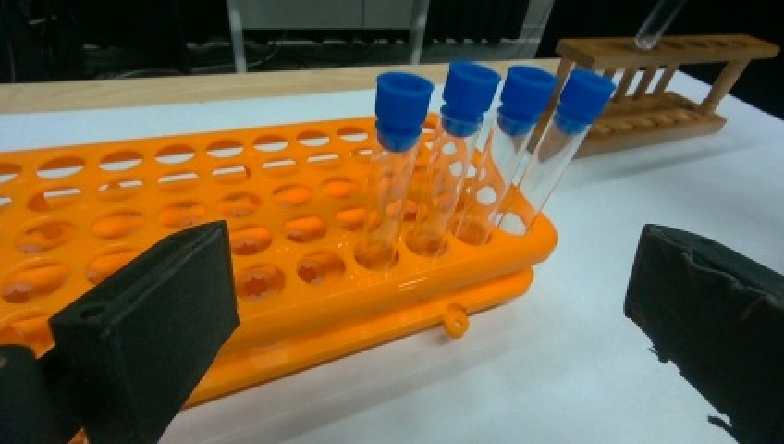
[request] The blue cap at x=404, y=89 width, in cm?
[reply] Somewhere near 1.4 cm.
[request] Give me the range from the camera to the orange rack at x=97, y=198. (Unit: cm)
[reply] Maybe 16.4 cm.
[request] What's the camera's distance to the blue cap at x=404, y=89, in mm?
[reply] Around 117 mm.
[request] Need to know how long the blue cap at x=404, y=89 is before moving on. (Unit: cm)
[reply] Roughly 2.3 cm at its longest.
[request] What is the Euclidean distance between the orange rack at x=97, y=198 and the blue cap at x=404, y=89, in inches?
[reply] About 5.4 in.
